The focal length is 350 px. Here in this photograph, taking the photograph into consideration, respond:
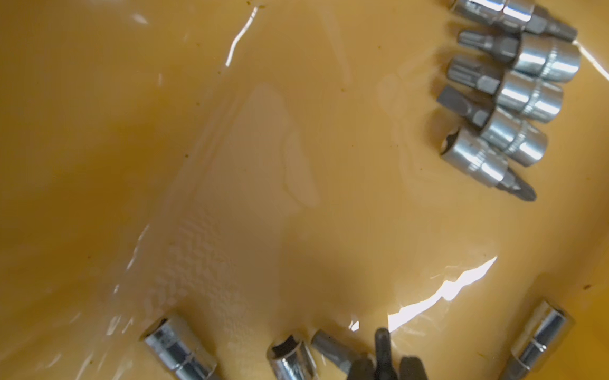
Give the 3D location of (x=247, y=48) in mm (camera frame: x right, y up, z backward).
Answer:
(-15, 37, -100)

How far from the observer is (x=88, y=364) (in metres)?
0.128

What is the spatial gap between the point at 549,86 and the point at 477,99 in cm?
2.0

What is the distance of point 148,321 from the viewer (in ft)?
0.414

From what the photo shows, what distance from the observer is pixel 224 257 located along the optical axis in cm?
11.9

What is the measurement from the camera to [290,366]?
0.405 feet

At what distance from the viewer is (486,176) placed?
0.325ft

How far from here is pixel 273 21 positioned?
9.7cm

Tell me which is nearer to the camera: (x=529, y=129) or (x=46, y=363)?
(x=529, y=129)

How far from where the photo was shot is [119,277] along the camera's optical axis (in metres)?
0.122

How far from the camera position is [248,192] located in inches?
4.44

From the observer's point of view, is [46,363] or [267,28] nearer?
[267,28]

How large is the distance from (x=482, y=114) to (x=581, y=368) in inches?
3.40

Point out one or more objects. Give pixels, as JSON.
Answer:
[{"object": "yellow storage box", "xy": [52, 103]}]

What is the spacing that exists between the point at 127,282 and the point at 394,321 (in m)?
0.087

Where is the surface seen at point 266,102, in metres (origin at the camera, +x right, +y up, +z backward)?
(-0.010, 0.024, -0.104)

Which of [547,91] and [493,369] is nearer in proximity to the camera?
[547,91]

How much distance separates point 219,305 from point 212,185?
0.038 meters
